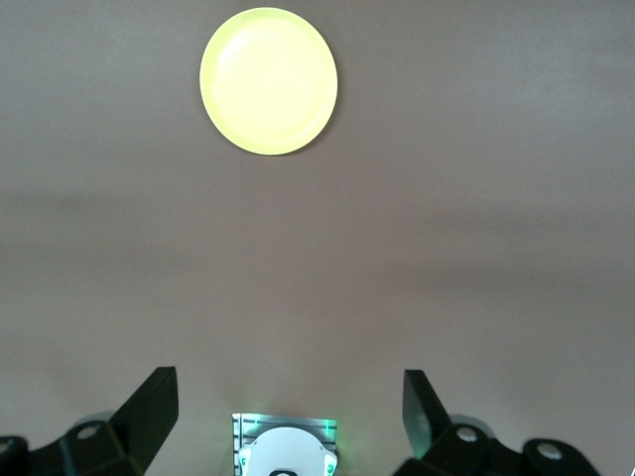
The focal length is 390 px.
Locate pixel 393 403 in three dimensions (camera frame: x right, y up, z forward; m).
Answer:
(0.133, -0.296, 0.692)

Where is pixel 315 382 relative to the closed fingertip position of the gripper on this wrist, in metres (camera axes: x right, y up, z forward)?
(0.002, -0.195, 0.520)

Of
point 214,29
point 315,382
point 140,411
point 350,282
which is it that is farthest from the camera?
point 315,382

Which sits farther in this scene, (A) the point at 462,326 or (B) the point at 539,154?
(A) the point at 462,326

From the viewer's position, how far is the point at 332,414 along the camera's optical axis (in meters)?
0.705

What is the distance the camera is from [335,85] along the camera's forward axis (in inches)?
20.21

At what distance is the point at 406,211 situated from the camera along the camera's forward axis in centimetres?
57.8

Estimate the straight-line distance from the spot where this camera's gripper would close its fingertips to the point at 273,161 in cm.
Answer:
43.8

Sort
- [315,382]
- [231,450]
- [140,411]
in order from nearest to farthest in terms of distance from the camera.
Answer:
[140,411], [315,382], [231,450]

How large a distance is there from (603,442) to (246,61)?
35.21 inches

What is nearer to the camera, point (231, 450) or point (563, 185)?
point (563, 185)

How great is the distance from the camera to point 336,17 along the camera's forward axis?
0.498m

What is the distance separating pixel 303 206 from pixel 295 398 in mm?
358

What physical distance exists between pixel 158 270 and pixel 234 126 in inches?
10.50

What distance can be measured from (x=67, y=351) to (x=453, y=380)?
687 millimetres

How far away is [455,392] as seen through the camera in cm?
68.0

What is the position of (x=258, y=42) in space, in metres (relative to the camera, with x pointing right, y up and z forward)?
(-0.082, 0.262, 0.505)

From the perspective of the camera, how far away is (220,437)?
732 mm

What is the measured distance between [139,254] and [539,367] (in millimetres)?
699

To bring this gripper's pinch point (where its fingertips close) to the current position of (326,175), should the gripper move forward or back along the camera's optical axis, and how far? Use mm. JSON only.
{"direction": "forward", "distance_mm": 401}

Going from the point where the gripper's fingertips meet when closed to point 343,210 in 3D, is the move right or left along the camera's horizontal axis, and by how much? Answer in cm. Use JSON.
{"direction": "right", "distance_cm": 4.7}

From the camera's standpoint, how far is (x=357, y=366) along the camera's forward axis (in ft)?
2.197

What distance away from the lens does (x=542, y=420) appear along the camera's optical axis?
693 millimetres

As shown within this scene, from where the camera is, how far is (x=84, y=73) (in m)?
0.530

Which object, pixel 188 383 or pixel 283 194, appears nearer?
pixel 283 194

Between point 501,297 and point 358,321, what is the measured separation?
0.234 m

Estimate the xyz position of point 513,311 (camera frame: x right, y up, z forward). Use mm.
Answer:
(317, -119, 626)
